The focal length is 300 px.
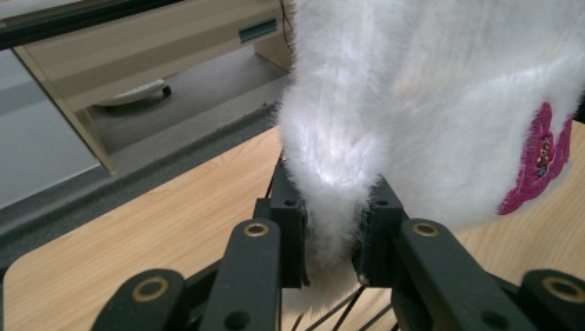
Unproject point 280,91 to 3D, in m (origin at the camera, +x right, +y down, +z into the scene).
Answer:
(-0.061, -0.424, 1.729)

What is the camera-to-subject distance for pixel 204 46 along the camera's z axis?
1344mm

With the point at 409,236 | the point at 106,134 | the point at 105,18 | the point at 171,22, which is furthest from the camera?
the point at 106,134

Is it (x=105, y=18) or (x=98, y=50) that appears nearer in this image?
(x=105, y=18)

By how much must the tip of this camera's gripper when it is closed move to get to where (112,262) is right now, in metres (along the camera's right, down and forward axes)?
(-0.234, 0.115, 0.257)

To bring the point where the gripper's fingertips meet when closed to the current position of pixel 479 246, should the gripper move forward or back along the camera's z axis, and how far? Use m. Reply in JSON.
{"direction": "forward", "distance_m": 0.233}

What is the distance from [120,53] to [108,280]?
42.35 inches

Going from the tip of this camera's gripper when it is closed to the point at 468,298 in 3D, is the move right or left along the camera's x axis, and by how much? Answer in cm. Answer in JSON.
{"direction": "right", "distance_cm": 1.8}

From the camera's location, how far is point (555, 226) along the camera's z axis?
0.35 meters

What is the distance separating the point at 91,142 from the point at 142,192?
0.963 feet

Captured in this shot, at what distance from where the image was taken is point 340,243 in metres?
0.09

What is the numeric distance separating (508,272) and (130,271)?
0.43 meters

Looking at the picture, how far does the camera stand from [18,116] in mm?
1039

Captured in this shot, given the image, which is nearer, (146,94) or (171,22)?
(171,22)

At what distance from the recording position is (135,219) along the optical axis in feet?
1.36

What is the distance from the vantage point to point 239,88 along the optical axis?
178.6 cm

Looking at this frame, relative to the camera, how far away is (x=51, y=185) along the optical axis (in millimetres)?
1228

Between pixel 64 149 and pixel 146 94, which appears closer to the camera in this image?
pixel 64 149

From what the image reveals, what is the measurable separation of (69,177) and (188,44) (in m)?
0.76

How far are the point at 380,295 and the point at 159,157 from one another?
1311 mm

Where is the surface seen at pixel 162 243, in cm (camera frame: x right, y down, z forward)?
(-16.7, 10.1, 38.4)

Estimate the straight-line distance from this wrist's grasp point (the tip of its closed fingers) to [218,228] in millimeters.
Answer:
309

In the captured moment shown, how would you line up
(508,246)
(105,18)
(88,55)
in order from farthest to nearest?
(88,55), (105,18), (508,246)

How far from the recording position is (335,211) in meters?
0.09

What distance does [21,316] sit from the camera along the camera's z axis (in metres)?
0.33

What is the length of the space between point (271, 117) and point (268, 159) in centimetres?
111.8

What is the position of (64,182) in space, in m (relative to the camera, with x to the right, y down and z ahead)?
(-0.961, 0.076, 1.252)
